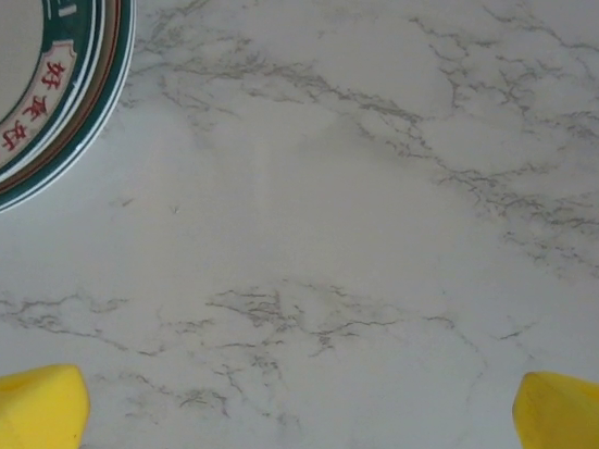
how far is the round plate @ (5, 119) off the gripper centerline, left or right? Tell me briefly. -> Close to 5.2 inches left.
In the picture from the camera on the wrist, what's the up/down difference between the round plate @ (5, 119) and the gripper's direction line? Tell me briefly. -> 1.4 inches up in the wrist view.
